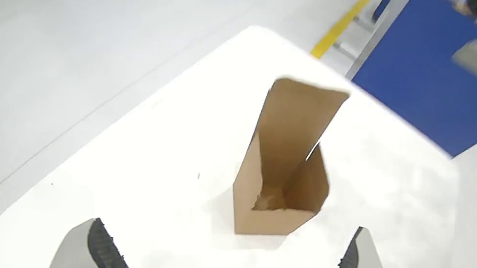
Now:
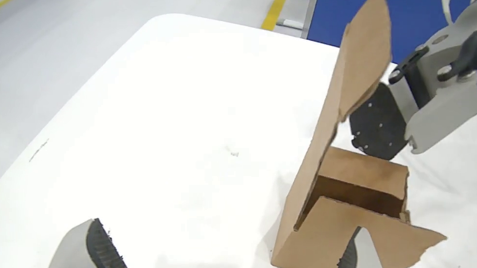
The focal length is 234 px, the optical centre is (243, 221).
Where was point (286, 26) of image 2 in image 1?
[341, 51]
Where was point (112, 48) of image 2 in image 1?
[180, 13]
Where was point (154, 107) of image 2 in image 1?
[240, 102]
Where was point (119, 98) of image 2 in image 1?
[217, 86]
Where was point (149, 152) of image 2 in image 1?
[232, 133]
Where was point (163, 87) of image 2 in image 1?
[249, 89]
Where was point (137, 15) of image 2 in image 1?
out of view
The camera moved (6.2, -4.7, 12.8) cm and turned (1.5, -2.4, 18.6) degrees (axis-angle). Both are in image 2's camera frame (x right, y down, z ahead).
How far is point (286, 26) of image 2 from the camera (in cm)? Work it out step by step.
In image 1: (341, 51)
Lens distortion: too large to triangulate
Depth ~ 178.7 cm
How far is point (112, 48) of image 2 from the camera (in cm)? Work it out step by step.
In image 1: (180, 13)
Lens distortion: too large to triangulate
Depth ~ 149.6 cm
